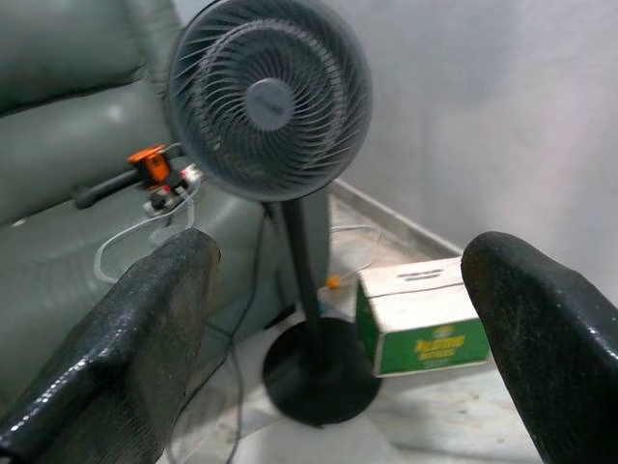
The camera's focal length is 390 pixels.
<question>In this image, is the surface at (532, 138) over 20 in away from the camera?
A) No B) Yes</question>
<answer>B</answer>
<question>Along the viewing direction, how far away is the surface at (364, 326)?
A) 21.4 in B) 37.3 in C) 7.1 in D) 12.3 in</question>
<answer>B</answer>
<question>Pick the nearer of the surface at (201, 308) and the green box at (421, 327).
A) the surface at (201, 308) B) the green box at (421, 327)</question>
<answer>A</answer>
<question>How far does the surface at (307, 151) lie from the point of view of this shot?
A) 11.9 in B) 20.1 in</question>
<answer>B</answer>
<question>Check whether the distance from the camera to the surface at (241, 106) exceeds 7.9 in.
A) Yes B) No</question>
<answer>A</answer>
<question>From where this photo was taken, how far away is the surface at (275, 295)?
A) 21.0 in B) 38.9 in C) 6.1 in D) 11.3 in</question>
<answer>B</answer>
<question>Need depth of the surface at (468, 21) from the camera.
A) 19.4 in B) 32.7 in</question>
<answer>B</answer>
